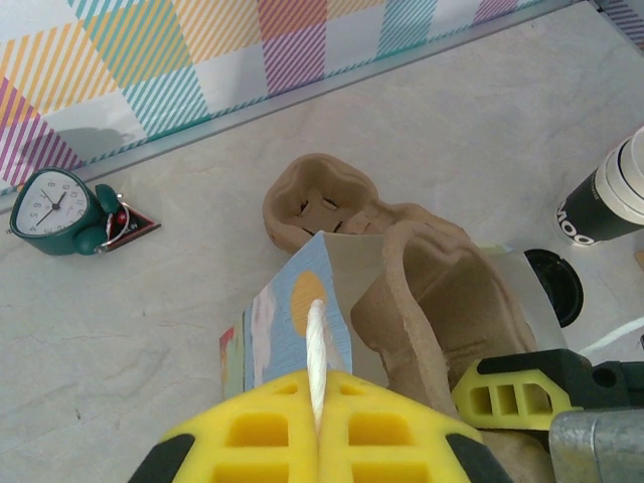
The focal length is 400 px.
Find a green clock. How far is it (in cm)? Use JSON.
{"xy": [58, 216], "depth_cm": 41.7}
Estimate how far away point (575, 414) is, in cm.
12.2
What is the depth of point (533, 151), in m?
0.528
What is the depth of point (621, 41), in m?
0.607
